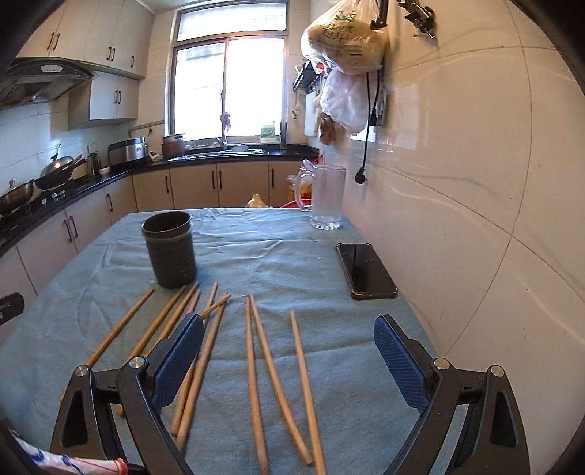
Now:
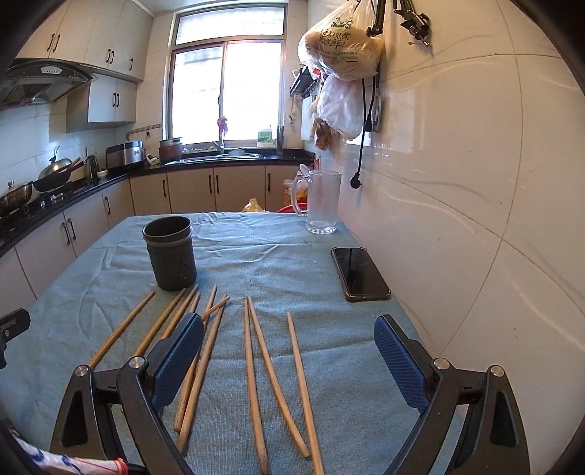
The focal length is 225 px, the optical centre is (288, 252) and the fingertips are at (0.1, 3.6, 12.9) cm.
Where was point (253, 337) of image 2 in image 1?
[254, 336]
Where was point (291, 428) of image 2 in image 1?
[294, 433]
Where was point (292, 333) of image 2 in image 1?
[295, 332]
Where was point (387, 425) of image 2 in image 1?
[394, 429]
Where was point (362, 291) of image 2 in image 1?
[367, 288]
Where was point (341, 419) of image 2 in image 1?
[346, 424]
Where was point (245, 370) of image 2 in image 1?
[245, 372]
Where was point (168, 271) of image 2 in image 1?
[167, 267]
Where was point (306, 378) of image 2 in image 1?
[310, 380]
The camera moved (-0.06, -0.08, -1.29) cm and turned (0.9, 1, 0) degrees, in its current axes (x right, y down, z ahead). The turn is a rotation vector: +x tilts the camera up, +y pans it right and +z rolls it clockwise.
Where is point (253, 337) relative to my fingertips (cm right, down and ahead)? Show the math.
Match in image 1: (254, 336)
Lens distortion: small
Corrected for the turn = (254, 336) rotated by (-0.9, -1, 0) degrees = (250, 340)
Parallax in x = 250 − 253 = -3 px, too small to triangulate
Depth ≈ 26.7 cm
Right of the camera ≈ -4.4 cm
Down from the camera ≈ 10.7 cm
Offset = (right, down, depth) − fingertips = (-4.4, 10.7, 26.7) − (0.1, 3.6, 12.9) = (-4.5, 7.1, 13.8) cm
Between the fingers? no
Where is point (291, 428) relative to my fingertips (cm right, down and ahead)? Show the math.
Match in image 1: (294, 433)
Lens distortion: too large to triangulate
Depth ≈ 15.9 cm
Right of the camera ≈ 0.3 cm
Down from the camera ≈ 16.0 cm
Offset = (right, down, depth) − fingertips = (0.3, 16.0, 15.9) − (0.1, 3.6, 12.9) = (0.2, 12.4, 3.0) cm
Between the fingers? no
